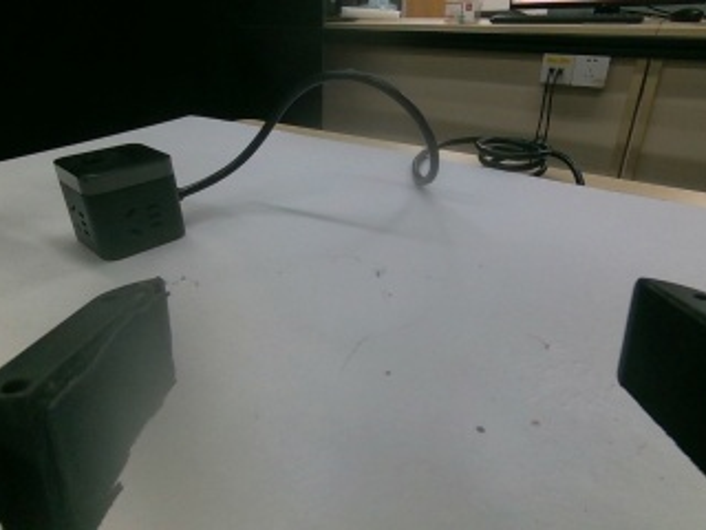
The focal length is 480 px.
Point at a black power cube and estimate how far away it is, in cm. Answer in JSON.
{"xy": [118, 179], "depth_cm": 28.9}
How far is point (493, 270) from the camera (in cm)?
28.6
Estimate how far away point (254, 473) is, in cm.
16.7
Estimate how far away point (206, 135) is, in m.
0.580
